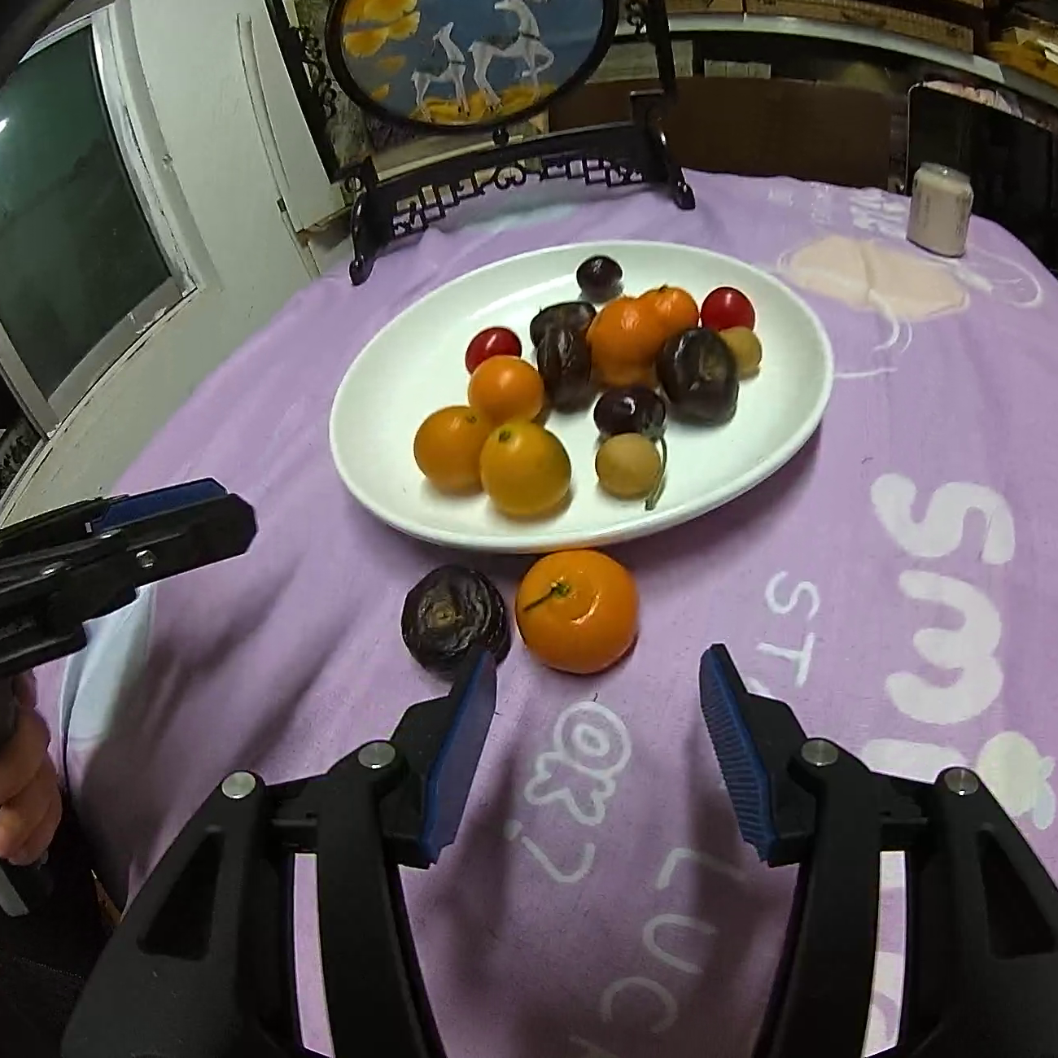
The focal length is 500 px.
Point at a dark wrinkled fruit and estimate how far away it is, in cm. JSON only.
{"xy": [696, 365], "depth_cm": 20.8}
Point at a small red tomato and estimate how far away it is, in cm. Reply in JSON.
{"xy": [723, 310], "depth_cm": 23.8}
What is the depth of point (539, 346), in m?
0.229
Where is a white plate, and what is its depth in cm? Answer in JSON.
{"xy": [406, 373], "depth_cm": 27.3}
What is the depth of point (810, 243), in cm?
36.3
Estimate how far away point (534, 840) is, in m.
0.133
